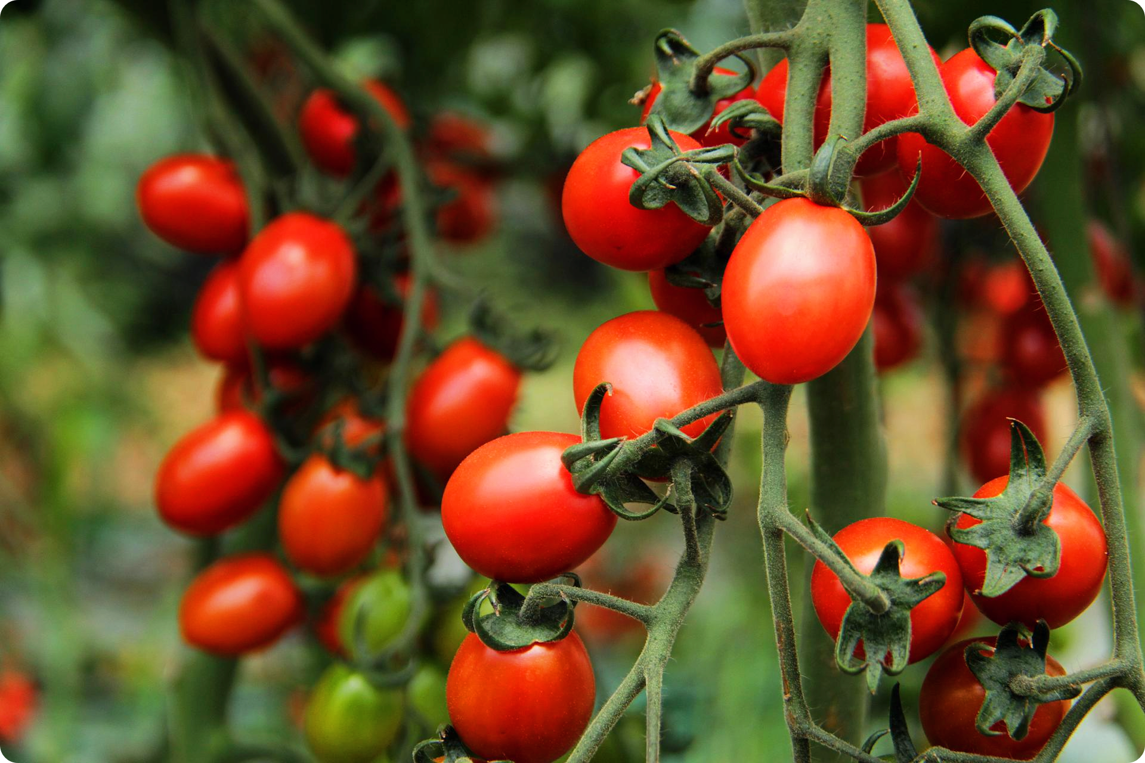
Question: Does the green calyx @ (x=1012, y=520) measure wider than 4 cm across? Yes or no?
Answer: No

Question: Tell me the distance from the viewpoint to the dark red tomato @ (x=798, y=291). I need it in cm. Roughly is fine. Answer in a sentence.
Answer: In this image, the depth of the dark red tomato @ (x=798, y=291) is roughly 30 cm.

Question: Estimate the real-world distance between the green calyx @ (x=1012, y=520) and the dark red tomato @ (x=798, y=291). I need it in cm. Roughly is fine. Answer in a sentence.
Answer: Measured in 3D, the distance from the green calyx @ (x=1012, y=520) to the dark red tomato @ (x=798, y=291) is 7 cm.

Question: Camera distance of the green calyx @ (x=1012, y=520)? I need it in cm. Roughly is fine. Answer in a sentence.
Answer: The green calyx @ (x=1012, y=520) has a depth from the camera of 31 cm.

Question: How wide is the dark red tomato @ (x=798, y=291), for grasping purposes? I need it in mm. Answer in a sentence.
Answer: The dark red tomato @ (x=798, y=291) measures 30 mm across.

